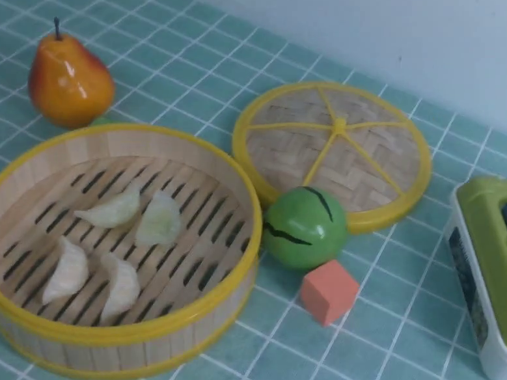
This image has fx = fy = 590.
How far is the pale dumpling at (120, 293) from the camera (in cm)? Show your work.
True size ≈ 4.3 cm
Endpoints: (120, 259), (120, 313)
Apparent size = 313 - 259 = 54 px
Distance = focal length · true size / apparent size = 590 · 4.3 / 54 = 47.0 cm
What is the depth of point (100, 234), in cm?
49.4
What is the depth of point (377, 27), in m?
0.708
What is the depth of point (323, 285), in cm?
49.9
